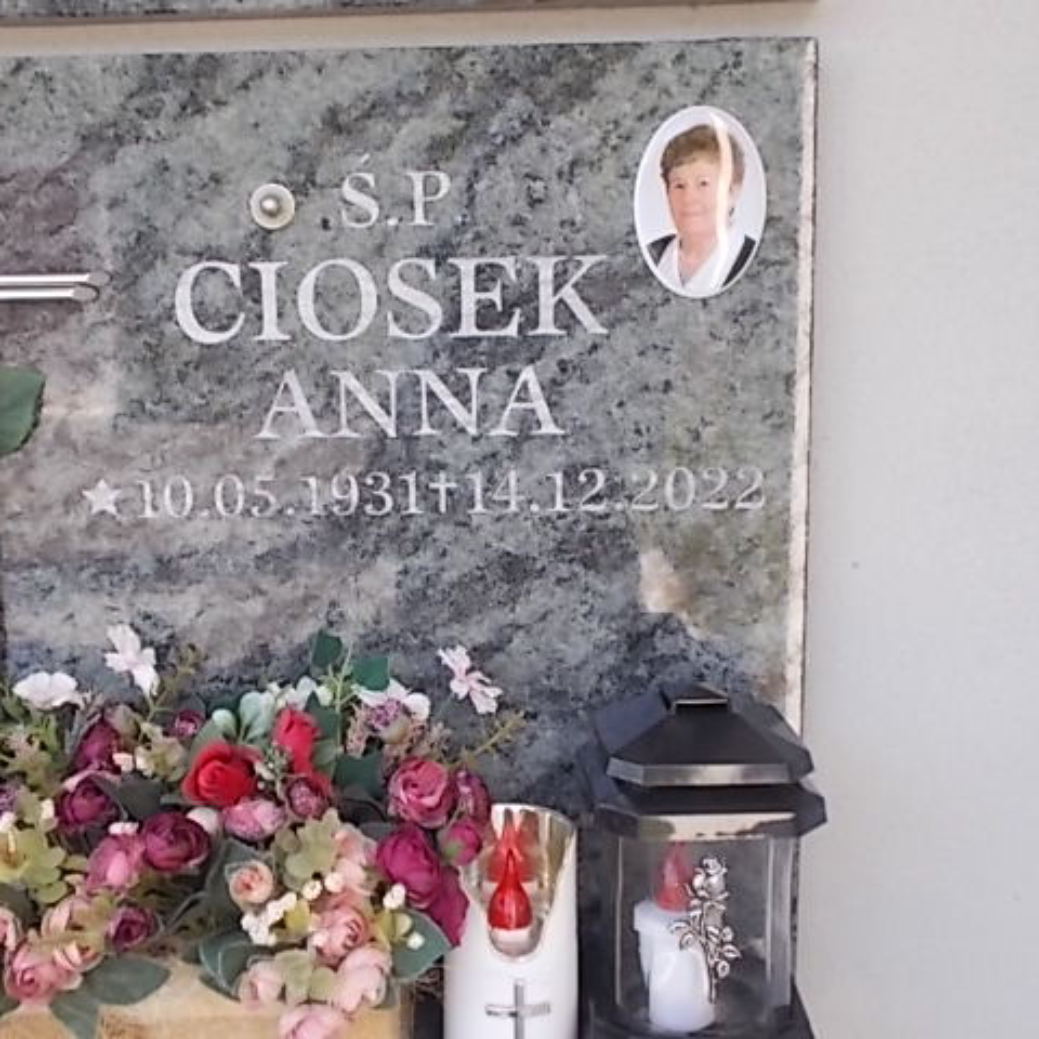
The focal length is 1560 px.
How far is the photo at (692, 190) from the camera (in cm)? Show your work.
Endpoints: (699, 105), (699, 298)
Physical size ≈ 10.2 cm
Size in the image = 298 - 105 = 193 px
Distance from the camera = focal length × physical size / size in the image = 1560 × 10.2 / 193 = 82.4 cm
